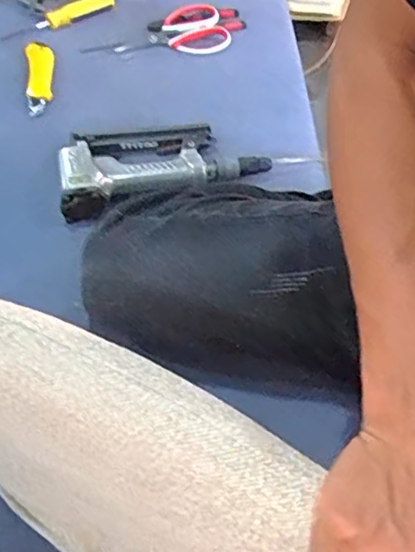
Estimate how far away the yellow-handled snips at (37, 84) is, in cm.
84.2
